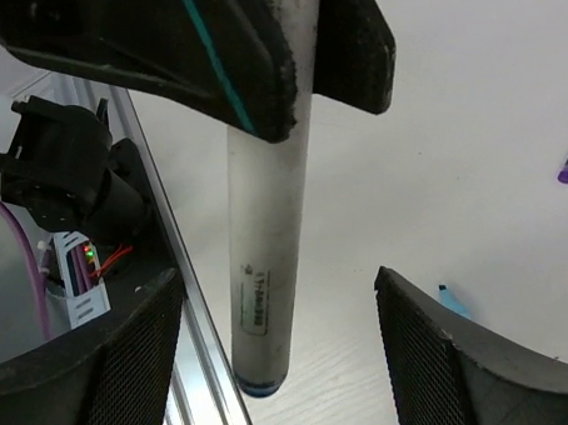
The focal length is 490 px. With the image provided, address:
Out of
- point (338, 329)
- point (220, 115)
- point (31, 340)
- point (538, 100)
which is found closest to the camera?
point (220, 115)

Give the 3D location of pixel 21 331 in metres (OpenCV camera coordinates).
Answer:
(-0.255, 0.116, 0.472)

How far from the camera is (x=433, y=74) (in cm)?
44.0

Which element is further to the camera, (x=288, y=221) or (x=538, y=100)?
(x=538, y=100)

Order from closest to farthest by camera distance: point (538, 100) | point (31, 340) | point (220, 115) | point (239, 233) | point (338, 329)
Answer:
1. point (220, 115)
2. point (239, 233)
3. point (338, 329)
4. point (538, 100)
5. point (31, 340)

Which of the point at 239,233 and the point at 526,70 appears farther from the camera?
the point at 526,70

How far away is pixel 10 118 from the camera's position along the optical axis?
1.160 ft

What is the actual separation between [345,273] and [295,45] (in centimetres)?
32.7

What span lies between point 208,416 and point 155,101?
0.343 m

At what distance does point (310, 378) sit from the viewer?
36.0 centimetres

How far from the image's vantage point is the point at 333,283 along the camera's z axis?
38.6 cm

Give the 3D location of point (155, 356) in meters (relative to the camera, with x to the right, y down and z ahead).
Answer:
(-0.031, 0.035, 0.120)

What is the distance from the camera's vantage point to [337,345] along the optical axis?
1.192 feet

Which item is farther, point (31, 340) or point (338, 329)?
point (31, 340)

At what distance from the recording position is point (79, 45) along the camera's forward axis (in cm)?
9.9

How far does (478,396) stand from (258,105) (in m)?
0.055

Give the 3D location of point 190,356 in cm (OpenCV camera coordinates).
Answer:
(-7.6, 11.8, 40.0)

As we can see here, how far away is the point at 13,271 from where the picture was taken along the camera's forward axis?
51.1 centimetres

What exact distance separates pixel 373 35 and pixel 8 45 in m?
0.078

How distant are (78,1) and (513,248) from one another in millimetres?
333

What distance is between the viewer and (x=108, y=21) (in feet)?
0.303

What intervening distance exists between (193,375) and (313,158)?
213 millimetres

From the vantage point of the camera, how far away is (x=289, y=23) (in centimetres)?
6.9
